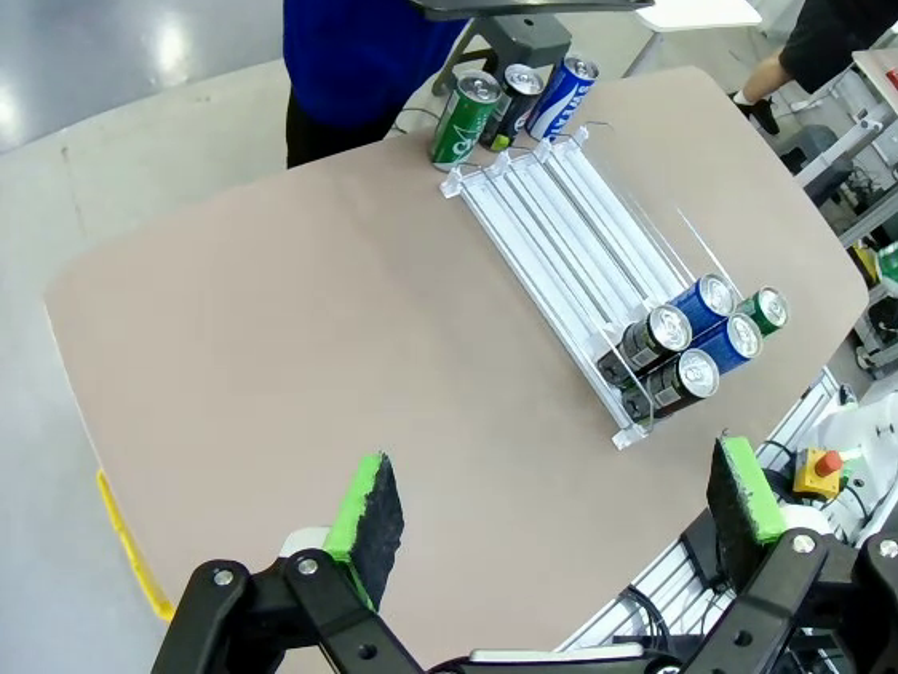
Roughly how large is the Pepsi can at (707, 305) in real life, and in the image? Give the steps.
Physical size ≈ 5.0 cm
Edge pixels: (693, 284), (719, 323)
Apparent size = √((719 − 693)² + (323 − 284)²) = 47 px
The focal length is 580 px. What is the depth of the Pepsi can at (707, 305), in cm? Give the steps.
Distance = focal length × physical size ÷ apparent size = 580 × 5.0 ÷ 47 = 61.7 cm
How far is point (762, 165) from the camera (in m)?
1.017
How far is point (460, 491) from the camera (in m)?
0.548
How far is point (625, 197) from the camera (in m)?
0.812
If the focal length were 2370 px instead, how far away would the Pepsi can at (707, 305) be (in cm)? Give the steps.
Distance = focal length × physical size ÷ apparent size = 2370 × 5.0 ÷ 47 = 252.1 cm
